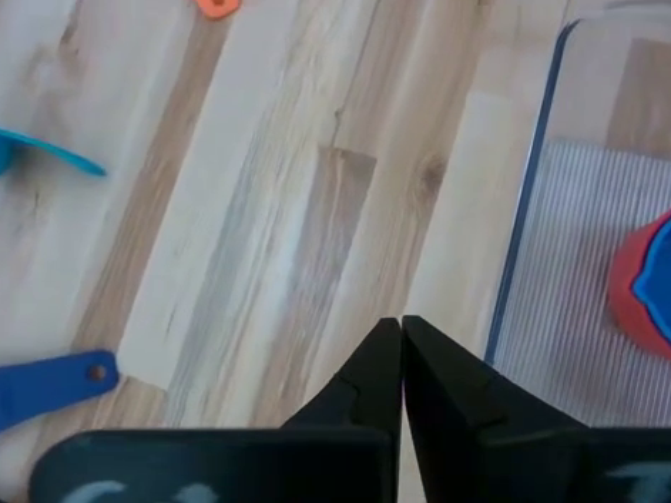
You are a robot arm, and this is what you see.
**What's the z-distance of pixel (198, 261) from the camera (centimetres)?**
31.4 cm.

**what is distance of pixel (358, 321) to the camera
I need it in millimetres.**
287 mm.

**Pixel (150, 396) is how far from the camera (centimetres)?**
30.7 cm.

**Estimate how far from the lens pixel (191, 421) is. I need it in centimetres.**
29.9 cm.

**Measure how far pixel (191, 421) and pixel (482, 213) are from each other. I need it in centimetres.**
22.7 cm.

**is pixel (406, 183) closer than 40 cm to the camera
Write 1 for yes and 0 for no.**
1

